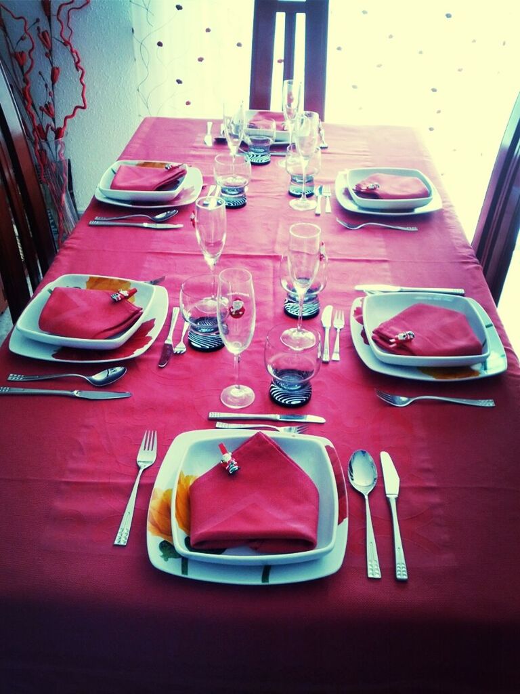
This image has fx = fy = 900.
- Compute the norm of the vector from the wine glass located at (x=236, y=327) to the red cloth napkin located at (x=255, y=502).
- 0.285 meters
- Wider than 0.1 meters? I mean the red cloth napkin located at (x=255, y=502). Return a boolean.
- True
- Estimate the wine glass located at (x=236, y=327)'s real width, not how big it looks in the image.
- 0.051 meters
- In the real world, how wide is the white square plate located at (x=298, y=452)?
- 0.216 meters
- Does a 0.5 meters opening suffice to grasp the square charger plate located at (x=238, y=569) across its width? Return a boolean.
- True
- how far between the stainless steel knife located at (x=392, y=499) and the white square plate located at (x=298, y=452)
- 0.139 meters
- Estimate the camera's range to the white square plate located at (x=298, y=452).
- 1.217 meters
